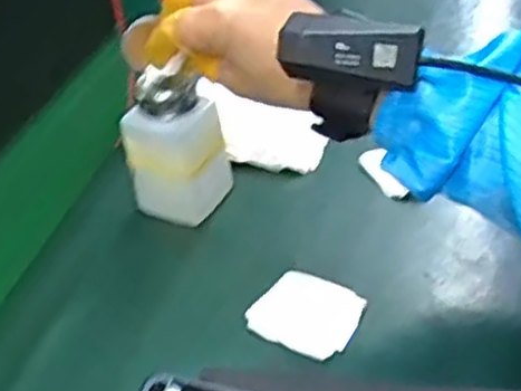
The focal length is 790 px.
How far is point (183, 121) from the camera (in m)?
0.498
